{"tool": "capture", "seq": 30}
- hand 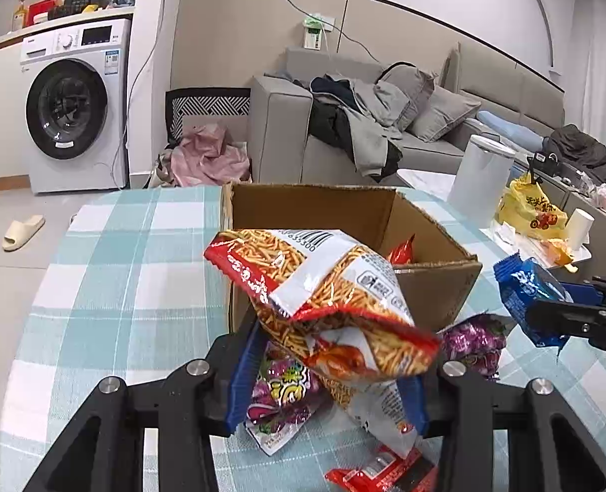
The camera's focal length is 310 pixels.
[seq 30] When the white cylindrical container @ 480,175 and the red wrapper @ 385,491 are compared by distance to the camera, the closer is the red wrapper.
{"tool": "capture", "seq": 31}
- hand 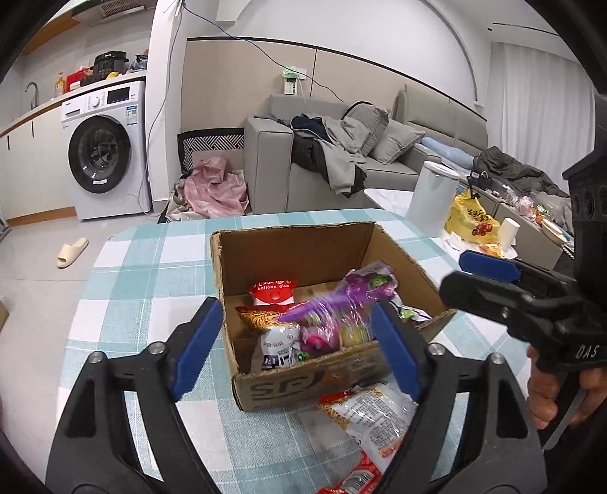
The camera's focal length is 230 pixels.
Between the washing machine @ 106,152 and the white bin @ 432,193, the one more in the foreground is the white bin.
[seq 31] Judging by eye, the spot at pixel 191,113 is 2.056 m from the camera.
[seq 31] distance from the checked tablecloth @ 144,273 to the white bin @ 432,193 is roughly 1.006 m
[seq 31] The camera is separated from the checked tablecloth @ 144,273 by 0.396 m.
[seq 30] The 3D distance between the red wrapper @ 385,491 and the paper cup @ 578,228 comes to 1.381 m.
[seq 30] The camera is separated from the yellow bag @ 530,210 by 0.993 m.
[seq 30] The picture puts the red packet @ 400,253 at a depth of 0.403 m.
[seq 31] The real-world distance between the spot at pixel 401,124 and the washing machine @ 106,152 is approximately 2.848 m.
